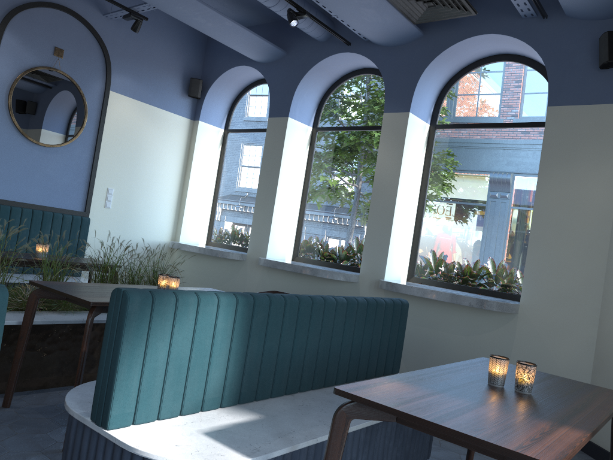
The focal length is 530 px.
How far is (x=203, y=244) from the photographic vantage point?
7.55 metres

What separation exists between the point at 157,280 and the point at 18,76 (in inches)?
108

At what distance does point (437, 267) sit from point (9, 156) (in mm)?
4576

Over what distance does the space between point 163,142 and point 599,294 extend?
209 inches

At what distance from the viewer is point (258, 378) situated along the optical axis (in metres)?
2.49

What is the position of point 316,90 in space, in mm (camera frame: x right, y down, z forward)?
(120, -1695, 6464)

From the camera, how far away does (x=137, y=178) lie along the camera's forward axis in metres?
6.74

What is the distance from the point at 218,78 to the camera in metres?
7.13

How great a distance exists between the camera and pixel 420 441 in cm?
299

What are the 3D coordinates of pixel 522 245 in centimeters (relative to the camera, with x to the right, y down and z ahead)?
(201, 15, 495)

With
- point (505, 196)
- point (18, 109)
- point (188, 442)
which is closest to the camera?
point (188, 442)

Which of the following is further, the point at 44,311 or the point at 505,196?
the point at 505,196

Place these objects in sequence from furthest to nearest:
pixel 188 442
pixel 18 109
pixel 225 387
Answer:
pixel 18 109 > pixel 225 387 > pixel 188 442

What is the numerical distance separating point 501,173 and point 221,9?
387 centimetres

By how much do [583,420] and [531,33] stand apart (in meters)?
3.80

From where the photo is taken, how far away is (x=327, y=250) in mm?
6303

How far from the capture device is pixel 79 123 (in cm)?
606

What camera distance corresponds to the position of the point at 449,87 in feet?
18.3

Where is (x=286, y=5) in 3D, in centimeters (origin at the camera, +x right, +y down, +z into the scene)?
(-20, -228, 539)

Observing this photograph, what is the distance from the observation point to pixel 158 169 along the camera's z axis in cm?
696

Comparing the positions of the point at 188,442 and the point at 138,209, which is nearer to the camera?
the point at 188,442

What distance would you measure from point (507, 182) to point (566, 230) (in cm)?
96

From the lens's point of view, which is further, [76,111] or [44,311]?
[76,111]
